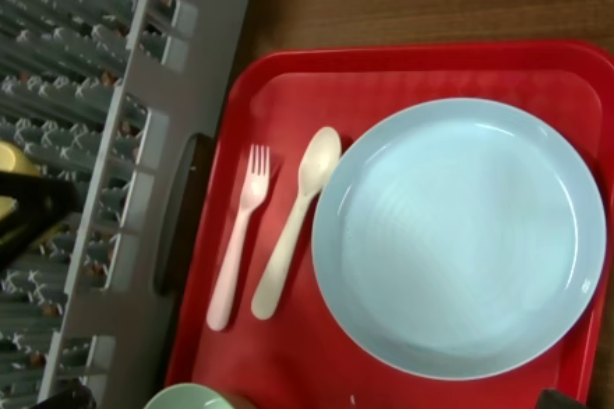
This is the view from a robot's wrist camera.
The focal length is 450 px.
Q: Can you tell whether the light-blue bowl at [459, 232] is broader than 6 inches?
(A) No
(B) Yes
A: (B) Yes
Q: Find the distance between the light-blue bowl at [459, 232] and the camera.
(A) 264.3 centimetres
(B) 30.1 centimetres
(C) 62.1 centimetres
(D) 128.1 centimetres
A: (B) 30.1 centimetres
